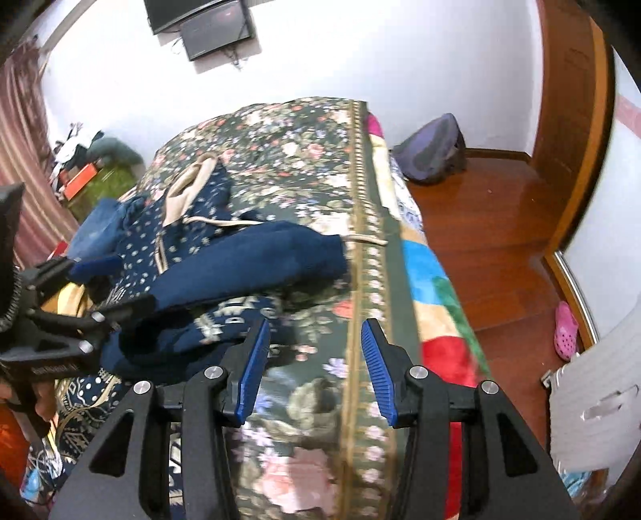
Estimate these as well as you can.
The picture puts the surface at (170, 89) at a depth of 42 inches.
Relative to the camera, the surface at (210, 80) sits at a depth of 43 inches.
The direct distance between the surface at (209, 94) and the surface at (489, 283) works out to 71 inches.
